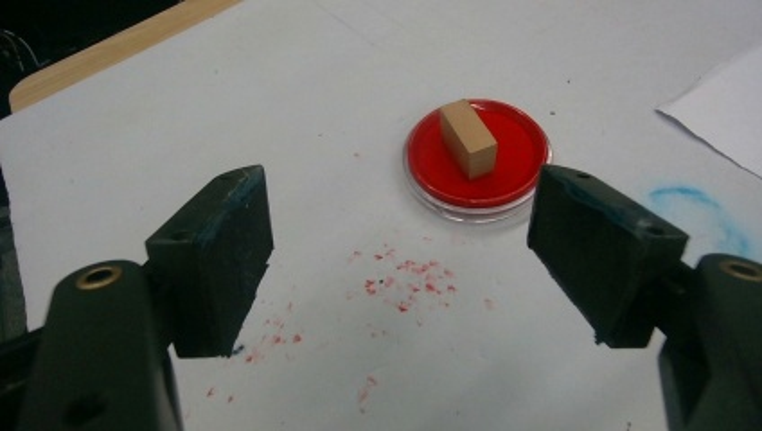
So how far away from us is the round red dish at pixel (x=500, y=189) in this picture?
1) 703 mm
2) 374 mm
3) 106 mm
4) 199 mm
4) 199 mm
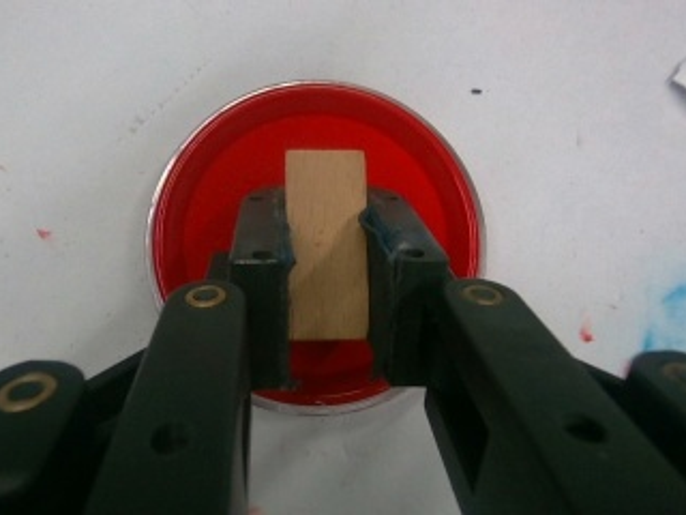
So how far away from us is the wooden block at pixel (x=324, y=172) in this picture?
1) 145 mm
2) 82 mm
2) 82 mm
